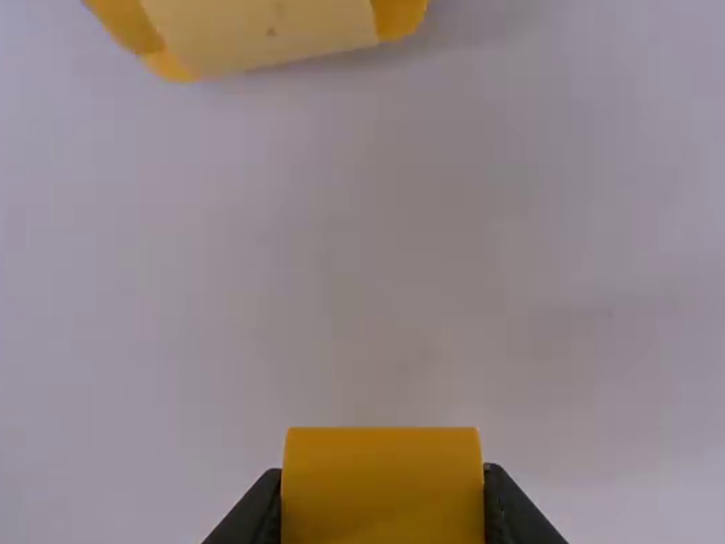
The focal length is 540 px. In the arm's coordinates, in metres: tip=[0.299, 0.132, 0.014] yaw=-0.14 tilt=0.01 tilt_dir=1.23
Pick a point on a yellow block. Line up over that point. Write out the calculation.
Yellow block: pixel (382, 515)
Spot straight below the gripper: (381, 498)
Offset right in the picture ≈ 0.001 m
Offset up in the picture ≈ 0.007 m (measured in the arm's xy plane; from this camera angle, the point appears below the landing spot)
Picture right, in the arm's axes = (cos(yaw), sin(yaw)) = (cos(-0.14), sin(-0.14)) = (0.990, -0.140)
Picture up, in the arm's axes = (-sin(yaw), cos(yaw)) = (0.140, 0.990)
Move = offset right * picture right + offset up * picture up = 0.001 * (0.990, -0.140) + 0.007 * (0.140, 0.990) = (0.002, 0.007) m
Target = tip + move = (0.299, 0.132) + (0.002, 0.007) = (0.301, 0.139) m
Distance to move = sqrt(0.002^2 + 0.007^2) = 0.007 m
Lined up already (within 0.02 m)? 0.007 < 0.02, so yes
